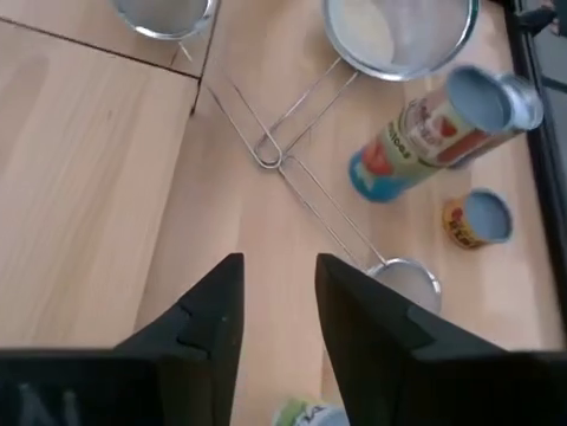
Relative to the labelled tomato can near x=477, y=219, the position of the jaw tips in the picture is lower.
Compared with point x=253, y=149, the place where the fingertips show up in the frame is lower.
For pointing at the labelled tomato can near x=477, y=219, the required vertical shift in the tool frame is down.
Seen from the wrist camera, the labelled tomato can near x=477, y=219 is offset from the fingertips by 243 mm right.
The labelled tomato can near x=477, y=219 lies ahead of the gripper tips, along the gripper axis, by 295 mm.
